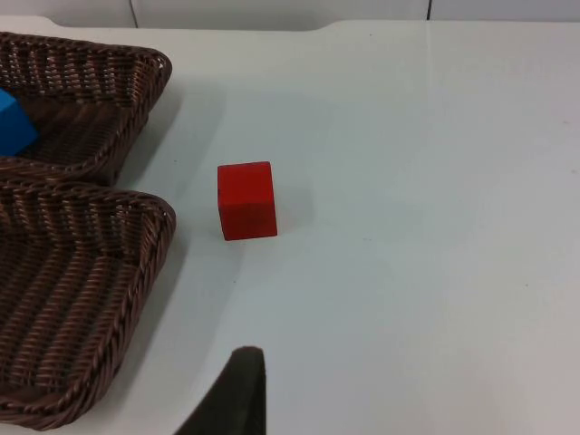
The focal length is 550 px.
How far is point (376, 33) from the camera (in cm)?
70.4
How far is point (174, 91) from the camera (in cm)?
64.8
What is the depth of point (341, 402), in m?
0.396
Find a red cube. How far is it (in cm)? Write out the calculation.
Position in the image: (246, 199)
Endpoints: (242, 163), (249, 238)
Apparent span = sqrt((249 - 242)^2 + (238 - 163)^2) = 75 px
Real span ≈ 6.8 cm
Depth = focal length * real span / apparent span = 550 * 6.8 / 75 = 49.9 cm
